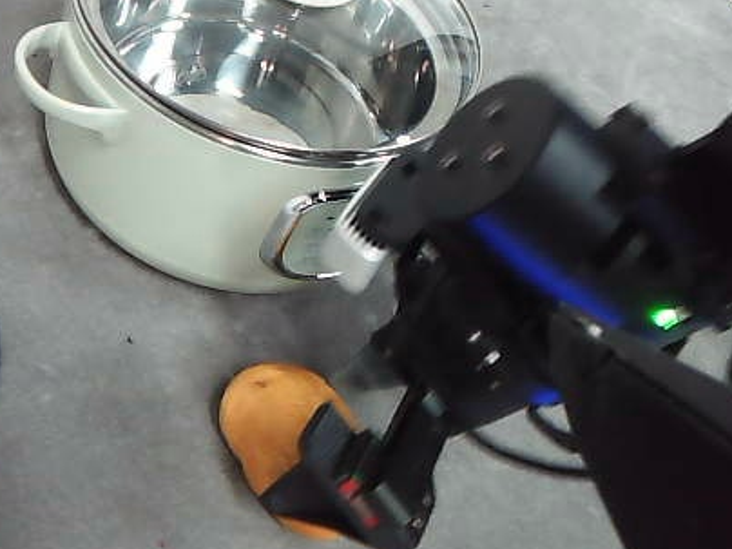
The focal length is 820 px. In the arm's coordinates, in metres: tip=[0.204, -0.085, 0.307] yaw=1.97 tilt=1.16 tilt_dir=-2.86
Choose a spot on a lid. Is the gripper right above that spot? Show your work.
Lid: at (281, 6)
Going straight down, the gripper lands: below the picture
Offset right in the picture ≈ 0.039 m
Offset up in the picture ≈ 0.301 m
Picture right, in the arm's axes = (cos(yaw), sin(yaw)) = (cos(1.97), sin(1.97)) = (-0.389, 0.921)
Picture up, in the arm's axes = (-sin(yaw), cos(yaw)) = (-0.921, -0.389)
Move = offset right × picture right + offset up × picture up = 0.039 × (-0.389, 0.921) + 0.301 × (-0.921, -0.389) = (-0.292, -0.081) m
New position = tip + move = (0.204, -0.085) + (-0.292, -0.081) = (-0.088, -0.166) m
Length of the move = √((-0.292)² + (-0.081)²) = 0.303 m
Lined up (within 0.02 m)? 0.303 ≥ 0.02, so no
